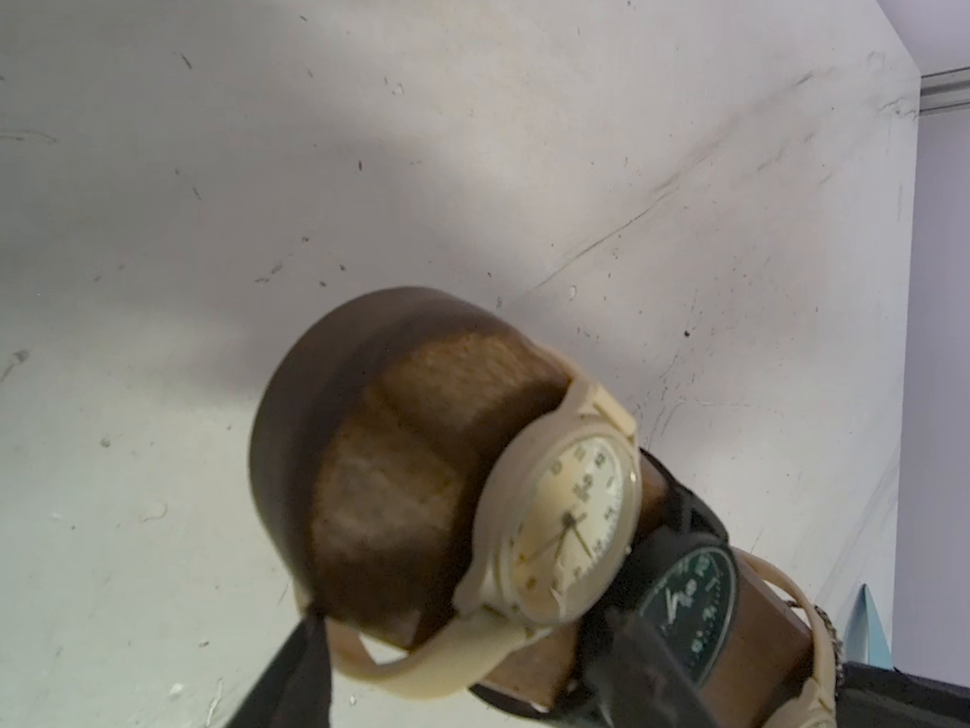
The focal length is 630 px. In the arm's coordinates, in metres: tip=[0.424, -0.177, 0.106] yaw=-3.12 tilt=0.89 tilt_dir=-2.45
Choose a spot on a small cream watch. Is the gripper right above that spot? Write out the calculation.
Small cream watch: at (504, 596)
Where the gripper would land: (242, 523)
Offset right in the picture ≈ -0.004 m
Offset up in the picture ≈ 0.012 m (as if seen from straight overhead; perspective puts the point's pixel below the landing spot)
Picture right, in the arm's axes = (cos(yaw), sin(yaw)) = (cos(-3.12), sin(-3.12)) = (-1.000, -0.022)
Picture up, in the arm's axes = (-sin(yaw), cos(yaw)) = (0.022, -1.000)
Move = offset right * picture right + offset up * picture up = -0.004 * (-1.000, -0.022) + 0.012 * (0.022, -1.000) = (0.004, -0.012) m
New position = tip + move = (0.424, -0.177) + (0.004, -0.012) = (0.428, -0.189) m
Distance to move = sqrt(0.004^2 + (-0.012)^2) = 0.013 m
Lined up (within 0.02 m)? 0.013 < 0.02, so yes
